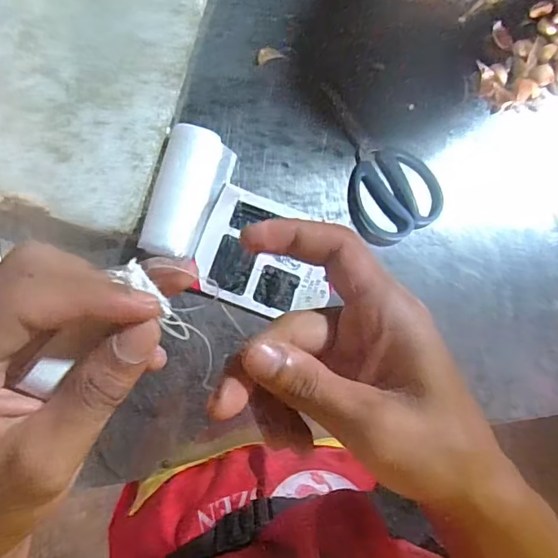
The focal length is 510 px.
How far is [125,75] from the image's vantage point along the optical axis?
0.555 meters

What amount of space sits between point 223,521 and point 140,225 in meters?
0.304

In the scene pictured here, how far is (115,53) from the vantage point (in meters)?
0.558

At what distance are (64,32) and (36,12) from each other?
39 millimetres

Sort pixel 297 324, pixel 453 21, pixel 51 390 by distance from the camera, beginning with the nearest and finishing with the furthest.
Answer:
pixel 51 390
pixel 297 324
pixel 453 21

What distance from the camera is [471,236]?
0.559 meters

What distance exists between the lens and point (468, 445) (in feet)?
0.686

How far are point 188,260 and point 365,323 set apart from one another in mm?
354

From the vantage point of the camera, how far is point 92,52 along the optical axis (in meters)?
0.559

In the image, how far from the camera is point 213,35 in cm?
58.4

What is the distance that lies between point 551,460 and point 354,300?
1501 mm

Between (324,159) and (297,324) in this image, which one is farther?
(324,159)

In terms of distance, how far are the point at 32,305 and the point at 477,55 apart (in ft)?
1.896

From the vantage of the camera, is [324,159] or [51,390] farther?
[324,159]

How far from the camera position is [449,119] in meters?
0.585

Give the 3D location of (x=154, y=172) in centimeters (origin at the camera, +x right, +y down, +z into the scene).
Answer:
(-13.4, -11.6, 54.8)

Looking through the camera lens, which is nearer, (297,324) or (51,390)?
(51,390)

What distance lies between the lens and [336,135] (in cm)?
57.8

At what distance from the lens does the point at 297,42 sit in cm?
58.1

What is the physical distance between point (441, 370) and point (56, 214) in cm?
45.7

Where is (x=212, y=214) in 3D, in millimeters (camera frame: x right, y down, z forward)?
(-72, -70, 547)

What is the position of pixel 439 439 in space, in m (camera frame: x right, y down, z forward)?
(0.064, 0.064, 0.201)

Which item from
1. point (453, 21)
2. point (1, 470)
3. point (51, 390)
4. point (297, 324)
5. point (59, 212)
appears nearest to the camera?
point (1, 470)
